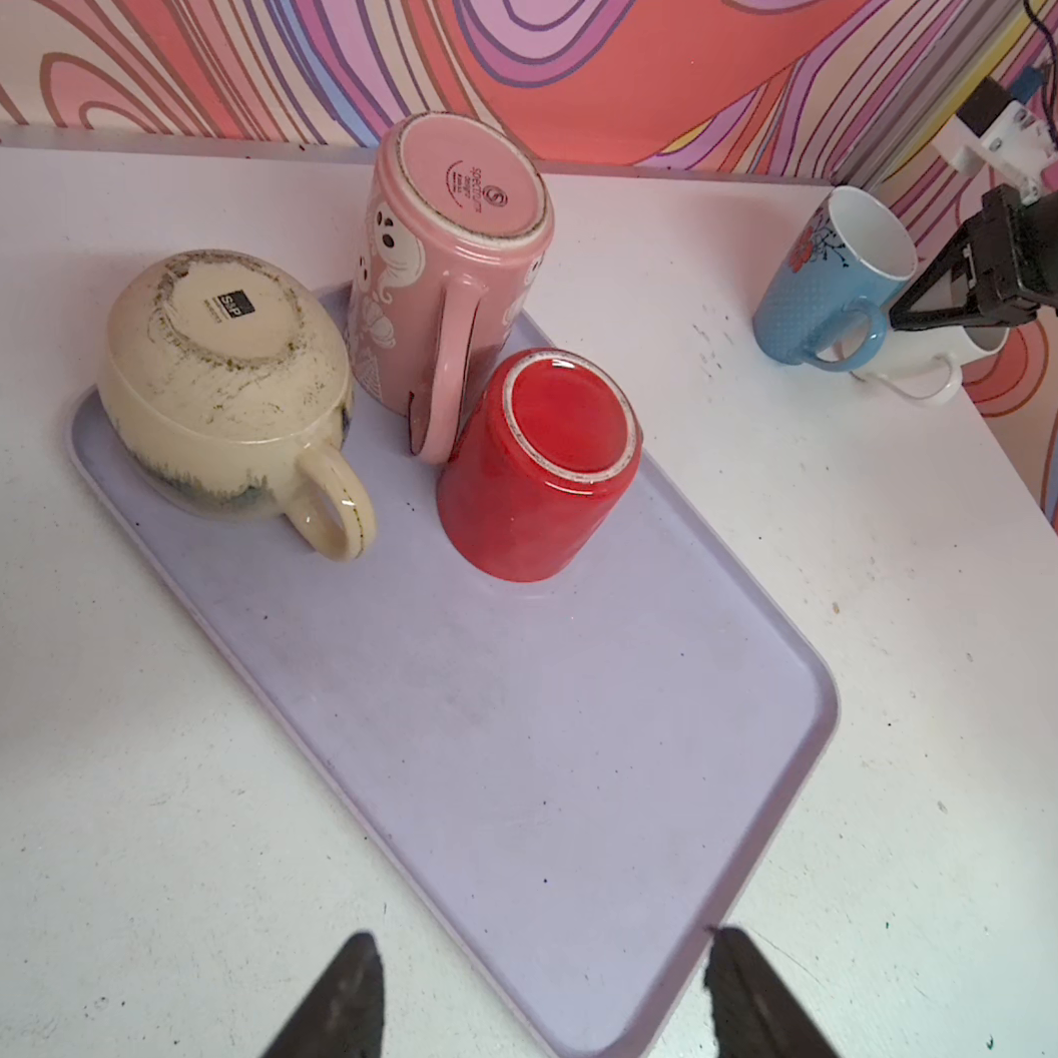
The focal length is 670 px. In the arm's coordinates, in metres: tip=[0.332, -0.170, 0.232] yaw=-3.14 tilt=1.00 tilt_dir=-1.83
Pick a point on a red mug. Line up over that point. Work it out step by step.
Red mug: at (549, 468)
Where the gripper would land: (335, 976)
Offset right in the image ~ 0.055 m
Offset up in the image ~ 0.190 m
Image right, in the arm's axes = (cos(yaw), sin(yaw)) = (cos(-3.14), sin(-3.14)) = (-1.000, -0.002)
Image up, in the arm's axes = (-sin(yaw), cos(yaw)) = (0.002, -1.000)
Move = offset right * image right + offset up * image up = 0.055 * (-1.000, -0.002) + 0.190 * (0.002, -1.000) = (-0.055, -0.190) m
Target = tip + move = (0.332, -0.170) + (-0.055, -0.190) = (0.277, -0.360) m
Length of the move = sqrt((-0.055)**2 + (-0.190)**2) = 0.198 m
Lined up before the move (within 0.02 m)? 0.198 >= 0.02, so no
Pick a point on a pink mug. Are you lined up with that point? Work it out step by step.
Pink mug: at (454, 262)
Where the gripper would land: (335, 976)
Offset right in the image ~ -0.001 m
Offset up in the image ~ 0.261 m
Image right, in the arm's axes = (cos(yaw), sin(yaw)) = (cos(-3.14), sin(-3.14)) = (-1.000, -0.002)
Image up, in the arm's axes = (-sin(yaw), cos(yaw)) = (0.002, -1.000)
Move = offset right * image right + offset up * image up = -0.001 * (-1.000, -0.002) + 0.261 * (0.002, -1.000) = (0.002, -0.261) m
Target = tip + move = (0.332, -0.170) + (0.002, -0.261) = (0.334, -0.431) m
Length of the move = sqrt(0.002**2 + (-0.261)**2) = 0.261 m
Lined up (within 0.02 m)? 0.261 >= 0.02, so no
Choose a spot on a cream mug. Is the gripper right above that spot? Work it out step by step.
Cream mug: at (223, 383)
Where the gripper would land: (335, 976)
Offset right in the image ~ -0.080 m
Offset up in the image ~ 0.188 m
Image right, in the arm's axes = (cos(yaw), sin(yaw)) = (cos(-3.14), sin(-3.14)) = (-1.000, -0.002)
Image up, in the arm's axes = (-sin(yaw), cos(yaw)) = (0.002, -1.000)
Move = offset right * image right + offset up * image up = -0.080 * (-1.000, -0.002) + 0.188 * (0.002, -1.000) = (0.080, -0.188) m
Target = tip + move = (0.332, -0.170) + (0.080, -0.188) = (0.412, -0.358) m
Length of the move = sqrt(0.080**2 + (-0.188)**2) = 0.204 m
Lined up (within 0.02 m)? 0.204 >= 0.02, so no
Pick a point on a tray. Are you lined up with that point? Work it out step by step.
Tray: at (519, 778)
Where the gripper would land: (335, 976)
Offset right in the image ~ 0.076 m
Offset up in the image ~ 0.080 m
Image right, in the arm's axes = (cos(yaw), sin(yaw)) = (cos(-3.14), sin(-3.14)) = (-1.000, -0.002)
Image up, in the arm's axes = (-sin(yaw), cos(yaw)) = (0.002, -1.000)
Move = offset right * image right + offset up * image up = 0.076 * (-1.000, -0.002) + 0.080 * (0.002, -1.000) = (-0.076, -0.080) m
Target = tip + move = (0.332, -0.170) + (-0.076, -0.080) = (0.256, -0.250) m
Length of the move = sqrt((-0.076)**2 + (-0.080)**2) = 0.110 m
Lined up (within 0.02 m)? 0.110 >= 0.02, so no
